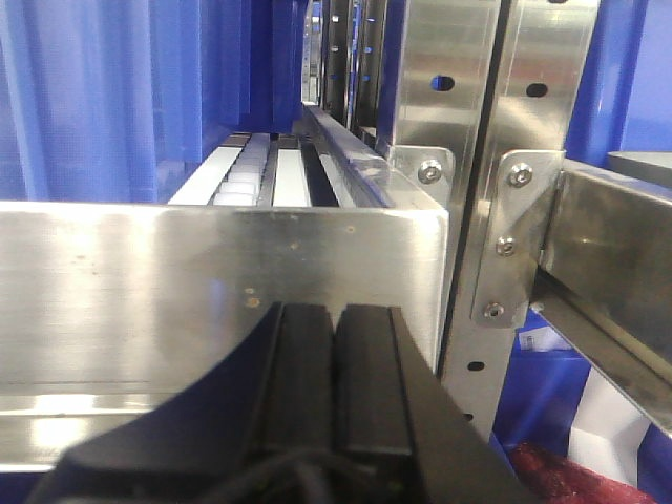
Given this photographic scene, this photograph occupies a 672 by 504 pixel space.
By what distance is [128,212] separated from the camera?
16.6 cm

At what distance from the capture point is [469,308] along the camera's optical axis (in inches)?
13.98

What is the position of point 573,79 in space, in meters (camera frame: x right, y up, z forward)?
(0.140, 0.084, 0.293)

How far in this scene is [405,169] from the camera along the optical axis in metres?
0.306

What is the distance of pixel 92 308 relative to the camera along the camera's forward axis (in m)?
0.174

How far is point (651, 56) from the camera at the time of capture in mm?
458

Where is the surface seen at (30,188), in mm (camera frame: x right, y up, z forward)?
(-119, 17, 212)

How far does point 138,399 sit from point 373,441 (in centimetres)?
13.5

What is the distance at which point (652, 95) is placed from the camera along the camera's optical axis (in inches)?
18.48

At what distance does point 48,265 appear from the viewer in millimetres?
170

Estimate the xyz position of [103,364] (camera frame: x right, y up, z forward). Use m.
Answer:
(-0.075, -0.046, 0.179)

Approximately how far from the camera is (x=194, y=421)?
7.2cm

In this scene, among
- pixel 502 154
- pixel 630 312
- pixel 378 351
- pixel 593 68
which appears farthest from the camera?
pixel 593 68

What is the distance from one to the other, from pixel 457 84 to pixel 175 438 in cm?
25.9

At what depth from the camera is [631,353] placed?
0.289 m

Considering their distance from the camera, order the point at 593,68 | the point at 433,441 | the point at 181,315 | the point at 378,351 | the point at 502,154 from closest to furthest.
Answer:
the point at 433,441
the point at 378,351
the point at 181,315
the point at 502,154
the point at 593,68

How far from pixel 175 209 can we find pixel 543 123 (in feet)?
0.753

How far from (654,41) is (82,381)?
1.668 feet

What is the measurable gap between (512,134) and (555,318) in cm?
12.0

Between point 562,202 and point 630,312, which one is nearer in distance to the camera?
point 630,312

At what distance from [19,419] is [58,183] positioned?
0.088m

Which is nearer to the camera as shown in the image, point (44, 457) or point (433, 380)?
point (433, 380)

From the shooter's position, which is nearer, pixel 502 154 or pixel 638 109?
pixel 502 154
